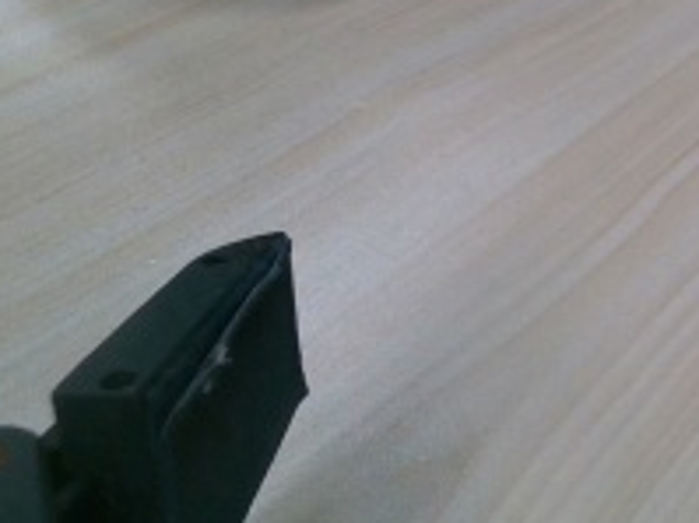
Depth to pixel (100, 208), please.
0.163m or so.
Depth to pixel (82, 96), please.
0.176m or so.
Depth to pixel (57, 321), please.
0.151m or so.
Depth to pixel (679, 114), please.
0.194m or so.
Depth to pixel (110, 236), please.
0.160m or so.
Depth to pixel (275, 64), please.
0.186m or so.
